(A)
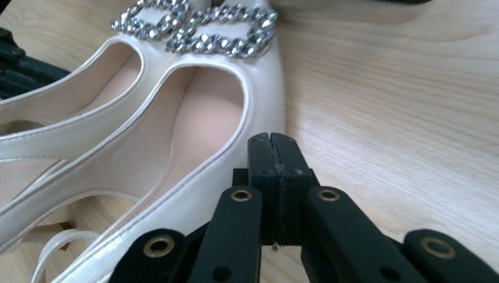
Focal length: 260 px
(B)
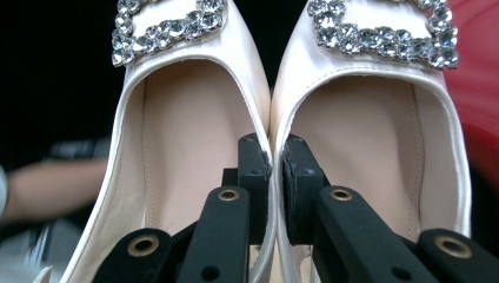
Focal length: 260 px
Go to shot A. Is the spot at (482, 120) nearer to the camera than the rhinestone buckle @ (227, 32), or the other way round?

the spot at (482, 120)

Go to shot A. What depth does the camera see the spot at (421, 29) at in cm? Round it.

14 centimetres

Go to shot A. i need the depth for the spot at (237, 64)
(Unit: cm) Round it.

13 centimetres

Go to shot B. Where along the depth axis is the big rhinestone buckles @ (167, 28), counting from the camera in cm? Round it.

12 centimetres

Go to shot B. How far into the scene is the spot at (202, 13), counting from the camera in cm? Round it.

12 centimetres

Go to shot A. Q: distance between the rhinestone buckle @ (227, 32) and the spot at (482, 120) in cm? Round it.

13 centimetres

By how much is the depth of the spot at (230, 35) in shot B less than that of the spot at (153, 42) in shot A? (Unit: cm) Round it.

3 centimetres

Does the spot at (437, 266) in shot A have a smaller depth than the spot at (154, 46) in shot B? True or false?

true

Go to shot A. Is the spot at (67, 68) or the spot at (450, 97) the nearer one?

the spot at (450, 97)

